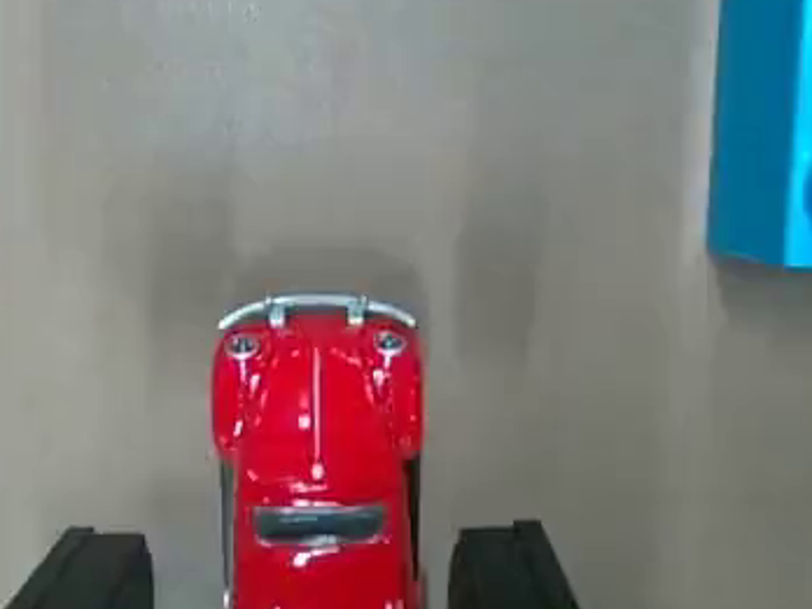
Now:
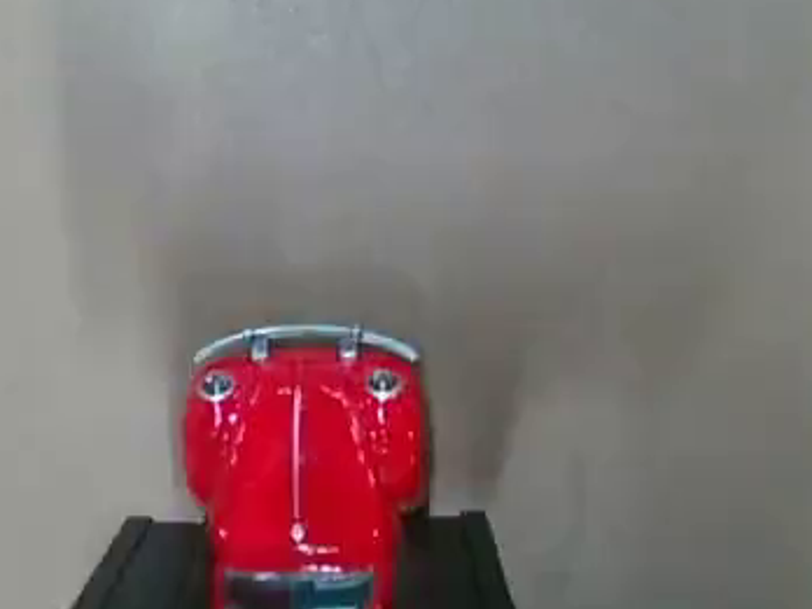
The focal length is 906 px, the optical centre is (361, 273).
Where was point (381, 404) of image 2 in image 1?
moved
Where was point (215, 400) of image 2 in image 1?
moved
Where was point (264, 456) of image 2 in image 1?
moved
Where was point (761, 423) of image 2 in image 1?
out of view
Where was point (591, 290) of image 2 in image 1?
out of view
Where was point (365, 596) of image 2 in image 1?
moved
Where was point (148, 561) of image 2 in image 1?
on the gripper
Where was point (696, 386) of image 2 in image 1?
out of view
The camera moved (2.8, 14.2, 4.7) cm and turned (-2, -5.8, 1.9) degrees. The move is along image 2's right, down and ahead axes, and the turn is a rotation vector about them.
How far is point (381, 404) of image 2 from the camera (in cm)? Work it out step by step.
Same point in image 1: it moved, so can't triangulate
Depth by eye: about 14.5 cm
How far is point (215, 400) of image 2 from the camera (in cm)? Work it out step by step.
Same point in image 1: it moved, so can't triangulate
Depth by eye: about 14.7 cm
